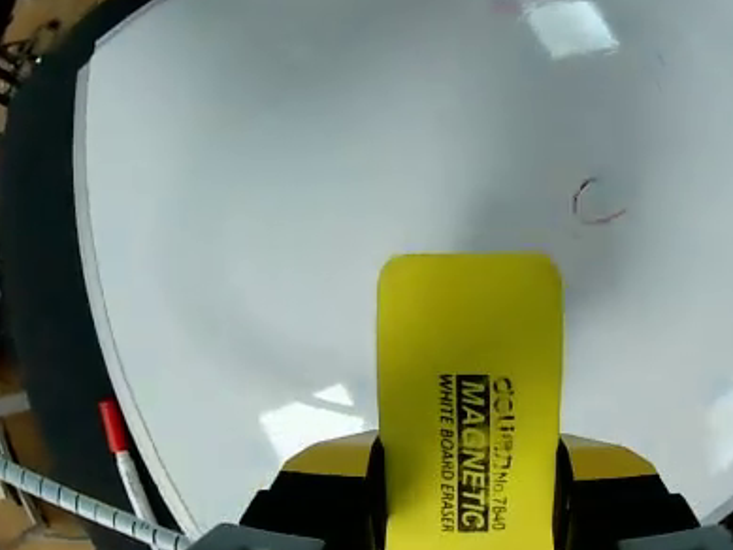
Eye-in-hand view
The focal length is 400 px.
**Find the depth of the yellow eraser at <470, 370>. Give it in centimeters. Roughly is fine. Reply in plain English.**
The estimated depth of the yellow eraser at <470, 370> from the camera is 9 centimetres.

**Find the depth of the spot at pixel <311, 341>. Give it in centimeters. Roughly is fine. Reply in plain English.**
The estimated depth of the spot at pixel <311, 341> from the camera is 22 centimetres.

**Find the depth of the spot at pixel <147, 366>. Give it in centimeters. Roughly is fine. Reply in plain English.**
The estimated depth of the spot at pixel <147, 366> from the camera is 24 centimetres.

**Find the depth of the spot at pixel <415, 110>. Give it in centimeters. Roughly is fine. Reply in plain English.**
The estimated depth of the spot at pixel <415, 110> from the camera is 22 centimetres.

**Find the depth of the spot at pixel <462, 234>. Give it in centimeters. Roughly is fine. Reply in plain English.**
The estimated depth of the spot at pixel <462, 234> from the camera is 21 centimetres.

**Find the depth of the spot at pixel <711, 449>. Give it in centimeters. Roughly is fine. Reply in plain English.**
The estimated depth of the spot at pixel <711, 449> from the camera is 18 centimetres.

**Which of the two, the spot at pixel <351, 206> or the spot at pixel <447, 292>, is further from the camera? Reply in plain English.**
When the spot at pixel <351, 206> and the spot at pixel <447, 292> are compared by camera distance, the farther is the spot at pixel <351, 206>.

